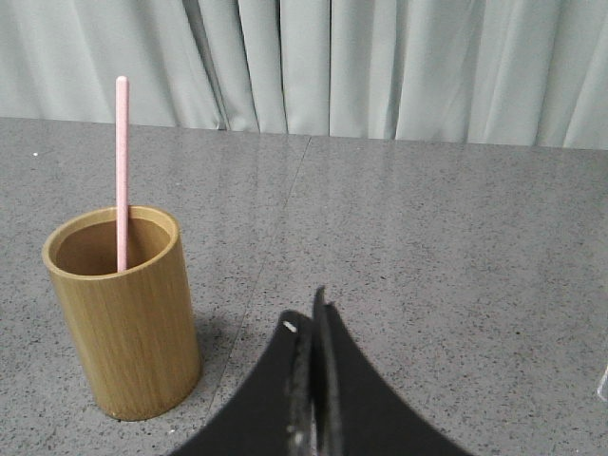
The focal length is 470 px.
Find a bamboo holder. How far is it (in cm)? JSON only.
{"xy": [129, 320], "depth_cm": 28.6}
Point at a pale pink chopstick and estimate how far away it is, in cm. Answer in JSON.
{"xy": [121, 81], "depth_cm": 31.1}
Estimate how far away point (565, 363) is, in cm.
37.6
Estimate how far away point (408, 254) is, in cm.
50.0
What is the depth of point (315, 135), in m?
0.786
